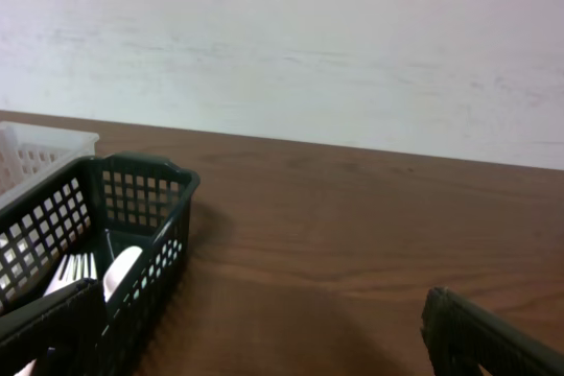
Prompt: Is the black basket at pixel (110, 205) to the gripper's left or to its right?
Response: left

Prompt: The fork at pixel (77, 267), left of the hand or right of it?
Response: left

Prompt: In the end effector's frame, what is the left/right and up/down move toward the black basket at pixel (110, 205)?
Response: left 6.2in, down 3.6in

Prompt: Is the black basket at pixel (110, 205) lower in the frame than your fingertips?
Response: no

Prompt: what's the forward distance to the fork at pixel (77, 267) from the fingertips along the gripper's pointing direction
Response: 6.8in

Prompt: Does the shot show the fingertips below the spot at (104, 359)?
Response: no

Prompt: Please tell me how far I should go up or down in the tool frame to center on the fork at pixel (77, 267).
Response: down 4.8in

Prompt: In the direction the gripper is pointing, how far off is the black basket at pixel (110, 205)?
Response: 9.4in

